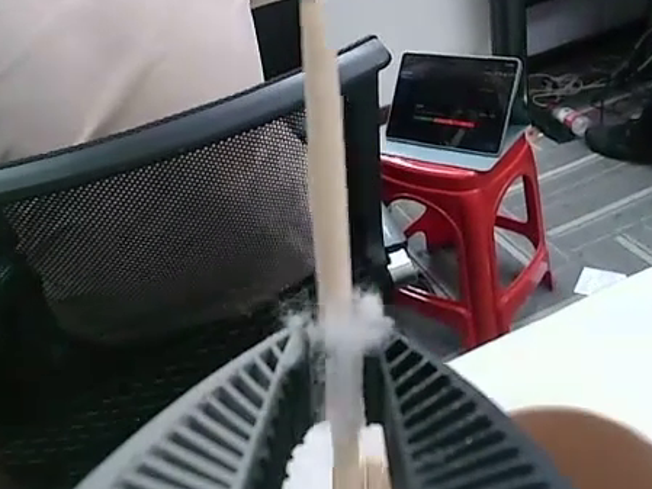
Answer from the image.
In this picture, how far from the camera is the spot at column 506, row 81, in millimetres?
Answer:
The depth is 1209 millimetres.
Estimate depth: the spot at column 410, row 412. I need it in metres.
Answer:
That's 0.100 metres.
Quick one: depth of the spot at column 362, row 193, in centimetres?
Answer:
Maybe 61.4 centimetres.
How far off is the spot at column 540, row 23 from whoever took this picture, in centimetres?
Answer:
Close to 207.3 centimetres.
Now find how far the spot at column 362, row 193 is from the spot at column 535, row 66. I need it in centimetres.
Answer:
It's about 174.2 centimetres.
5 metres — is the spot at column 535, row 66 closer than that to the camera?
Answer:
yes
